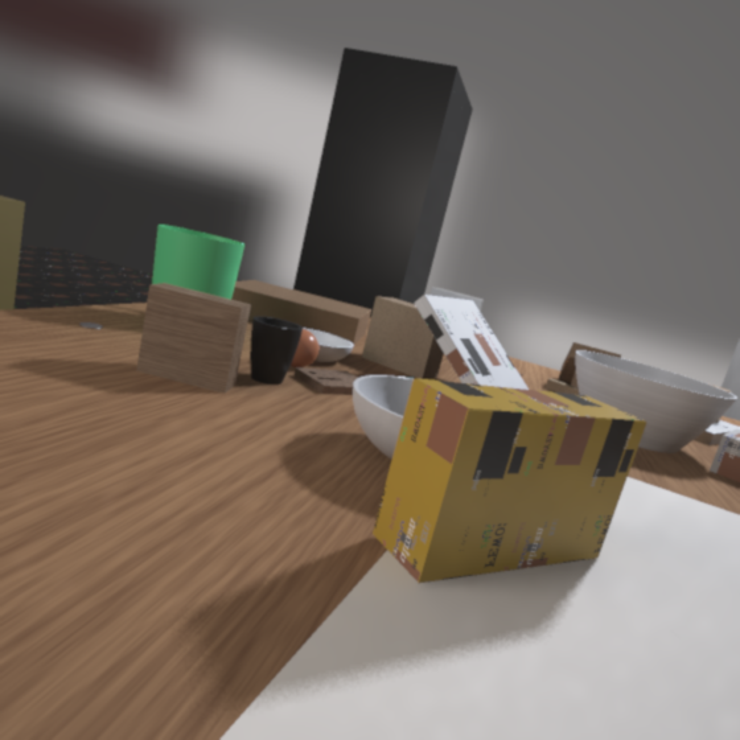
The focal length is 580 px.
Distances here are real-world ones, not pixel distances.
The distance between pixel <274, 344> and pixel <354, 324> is 0.31 meters.
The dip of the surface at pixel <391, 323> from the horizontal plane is 90 degrees.
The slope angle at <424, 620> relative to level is 0 degrees.
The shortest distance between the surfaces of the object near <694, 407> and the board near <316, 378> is 0.26 meters.
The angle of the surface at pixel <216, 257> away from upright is 3 degrees.
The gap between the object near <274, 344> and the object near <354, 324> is 0.26 meters.
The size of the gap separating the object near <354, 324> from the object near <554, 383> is 0.29 meters.
